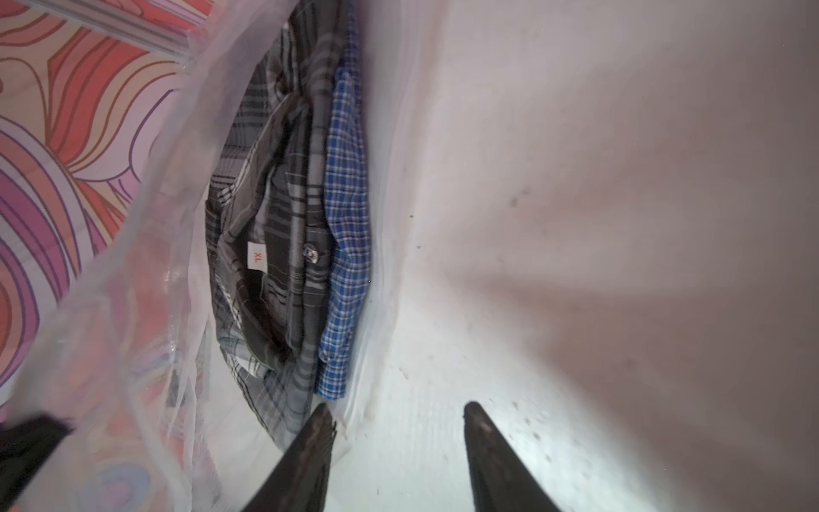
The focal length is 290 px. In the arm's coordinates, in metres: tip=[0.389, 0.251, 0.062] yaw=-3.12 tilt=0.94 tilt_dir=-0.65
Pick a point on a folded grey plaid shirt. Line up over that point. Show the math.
Folded grey plaid shirt: pixel (283, 222)
Spot straight below the gripper: (479, 384)
Gap right in the image ≈ -0.123 m
Gap up in the image ≈ 0.078 m
Image right, in the arm's axes = (cos(yaw), sin(yaw)) = (cos(-3.12), sin(-3.12)) = (-1.000, -0.022)
Image up, in the arm's axes = (-sin(yaw), cos(yaw)) = (0.022, -1.000)
Move = gap right × image right + gap up × image up = -0.123 × (-1.000, -0.022) + 0.078 × (0.022, -1.000) = (0.125, -0.075) m
Target = tip + move = (0.389, 0.251) + (0.125, -0.075) = (0.514, 0.176) m
Length of the move = √(0.125² + (-0.075)²) = 0.146 m
Lined up before the move (within 0.02 m)? 0.146 ≥ 0.02, so no
